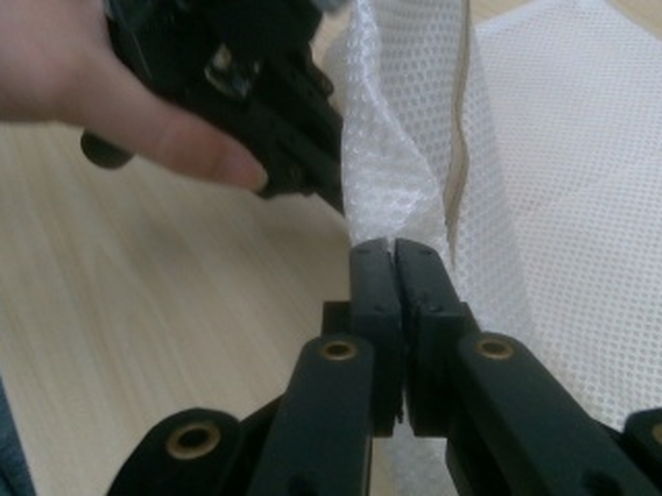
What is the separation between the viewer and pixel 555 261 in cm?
21.4

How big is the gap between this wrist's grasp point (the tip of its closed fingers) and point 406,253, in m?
0.017

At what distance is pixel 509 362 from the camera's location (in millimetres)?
65

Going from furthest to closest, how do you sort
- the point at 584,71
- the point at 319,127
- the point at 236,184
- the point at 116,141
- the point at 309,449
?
1. the point at 584,71
2. the point at 319,127
3. the point at 236,184
4. the point at 116,141
5. the point at 309,449

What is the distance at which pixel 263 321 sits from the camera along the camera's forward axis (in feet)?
0.724

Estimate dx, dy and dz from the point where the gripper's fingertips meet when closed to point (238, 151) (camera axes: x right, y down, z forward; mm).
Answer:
(-45, -39, 44)

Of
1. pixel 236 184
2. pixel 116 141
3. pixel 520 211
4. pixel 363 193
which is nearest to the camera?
pixel 363 193

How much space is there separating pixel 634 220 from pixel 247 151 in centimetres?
19.2

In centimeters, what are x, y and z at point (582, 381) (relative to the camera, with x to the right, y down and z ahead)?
(10.5, 5.6, 18.3)

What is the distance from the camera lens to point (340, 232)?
0.239m

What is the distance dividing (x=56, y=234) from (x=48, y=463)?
0.124 meters

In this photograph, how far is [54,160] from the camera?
29.3 cm

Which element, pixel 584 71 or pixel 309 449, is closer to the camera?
pixel 309 449

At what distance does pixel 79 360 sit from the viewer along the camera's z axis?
22.4 cm

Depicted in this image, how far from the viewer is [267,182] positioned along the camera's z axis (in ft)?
0.557

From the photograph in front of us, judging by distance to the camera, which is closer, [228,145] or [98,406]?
[228,145]

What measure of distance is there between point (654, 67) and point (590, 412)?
21.7 centimetres

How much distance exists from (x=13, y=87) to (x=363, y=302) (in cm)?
11.4

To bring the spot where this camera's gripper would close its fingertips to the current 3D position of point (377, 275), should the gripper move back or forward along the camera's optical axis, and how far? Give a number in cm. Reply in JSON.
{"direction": "back", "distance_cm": 2.3}

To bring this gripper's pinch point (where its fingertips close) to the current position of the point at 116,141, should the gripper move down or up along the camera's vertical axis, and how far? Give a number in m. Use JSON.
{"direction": "up", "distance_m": 0.039}

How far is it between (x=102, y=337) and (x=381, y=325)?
198 mm

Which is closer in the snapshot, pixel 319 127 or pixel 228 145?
pixel 228 145

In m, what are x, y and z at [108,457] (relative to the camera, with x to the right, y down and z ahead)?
(-0.097, 0.092, 0.200)

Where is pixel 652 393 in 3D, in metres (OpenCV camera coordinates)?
(0.133, 0.060, 0.179)

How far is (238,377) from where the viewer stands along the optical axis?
20.9 cm

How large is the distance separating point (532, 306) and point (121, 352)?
19.7 centimetres

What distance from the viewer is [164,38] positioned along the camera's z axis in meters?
0.134
